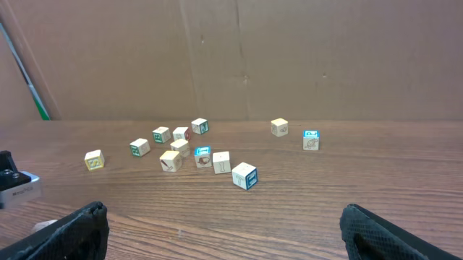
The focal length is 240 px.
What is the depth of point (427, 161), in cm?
39.6
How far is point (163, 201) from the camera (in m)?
0.39
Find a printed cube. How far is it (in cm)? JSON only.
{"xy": [244, 170], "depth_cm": 39.0}
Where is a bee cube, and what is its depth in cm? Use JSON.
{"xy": [171, 158], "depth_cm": 45.8}
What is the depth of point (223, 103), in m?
0.66
